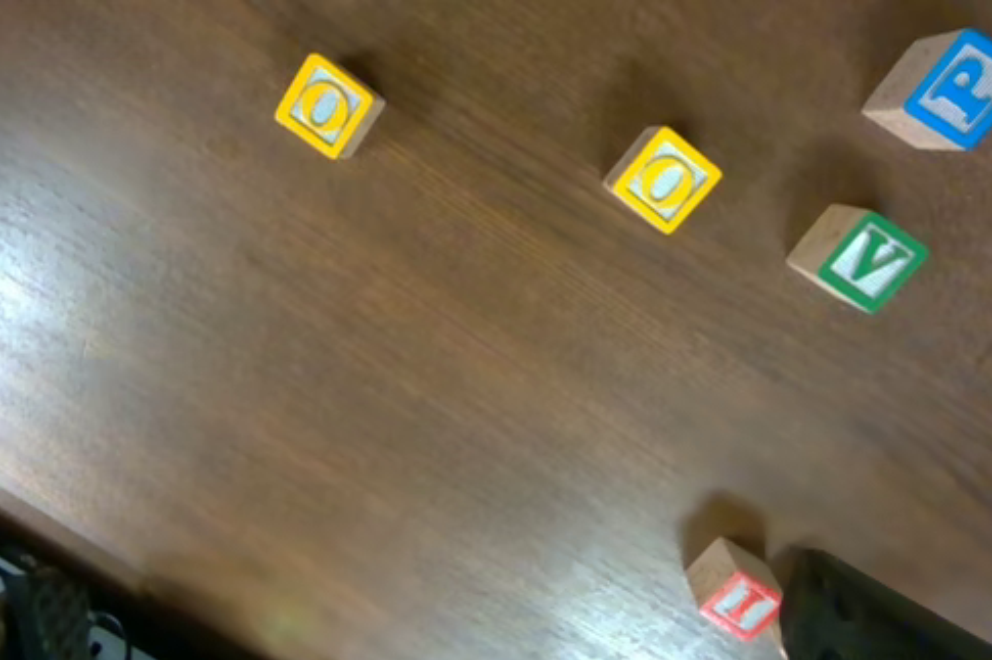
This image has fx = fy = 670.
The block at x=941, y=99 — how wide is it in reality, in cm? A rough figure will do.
4cm.
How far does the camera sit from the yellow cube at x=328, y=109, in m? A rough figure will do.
0.26m.
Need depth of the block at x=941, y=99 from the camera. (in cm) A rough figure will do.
23cm.
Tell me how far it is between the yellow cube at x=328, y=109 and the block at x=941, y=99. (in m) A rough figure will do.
0.22m.
